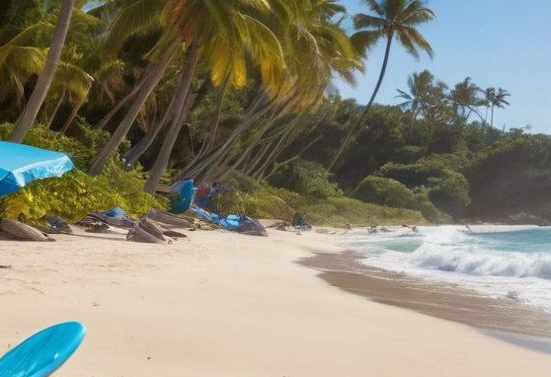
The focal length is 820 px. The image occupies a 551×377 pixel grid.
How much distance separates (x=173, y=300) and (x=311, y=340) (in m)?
2.34

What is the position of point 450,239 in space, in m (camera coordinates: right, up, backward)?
(7.35, -2.17, -35.04)

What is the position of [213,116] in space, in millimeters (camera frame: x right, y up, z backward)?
(-2689, 3064, -35997)

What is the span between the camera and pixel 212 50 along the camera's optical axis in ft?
71.3

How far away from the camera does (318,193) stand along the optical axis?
4555cm

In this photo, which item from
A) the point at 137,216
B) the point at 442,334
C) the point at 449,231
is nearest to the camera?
the point at 442,334

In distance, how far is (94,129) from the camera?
1117 inches

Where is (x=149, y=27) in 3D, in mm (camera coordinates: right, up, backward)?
(-3346, 4245, -22154)

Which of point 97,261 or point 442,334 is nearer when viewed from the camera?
point 442,334

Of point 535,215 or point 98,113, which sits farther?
point 535,215

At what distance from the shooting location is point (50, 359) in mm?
4926

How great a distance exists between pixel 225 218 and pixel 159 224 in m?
5.82

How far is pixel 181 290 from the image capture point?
10478 millimetres

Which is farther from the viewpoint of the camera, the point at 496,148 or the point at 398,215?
the point at 496,148

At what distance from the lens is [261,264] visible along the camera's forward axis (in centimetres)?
1595

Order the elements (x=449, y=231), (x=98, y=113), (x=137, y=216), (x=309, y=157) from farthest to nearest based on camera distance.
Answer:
(x=309, y=157)
(x=449, y=231)
(x=98, y=113)
(x=137, y=216)

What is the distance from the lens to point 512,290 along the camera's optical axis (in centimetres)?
1429

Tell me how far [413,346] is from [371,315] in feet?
6.74

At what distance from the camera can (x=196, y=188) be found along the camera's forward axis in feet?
99.7

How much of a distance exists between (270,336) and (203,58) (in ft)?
65.7

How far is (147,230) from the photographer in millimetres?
17720

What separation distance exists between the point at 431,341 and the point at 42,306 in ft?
12.8

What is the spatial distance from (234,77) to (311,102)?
11.9 m
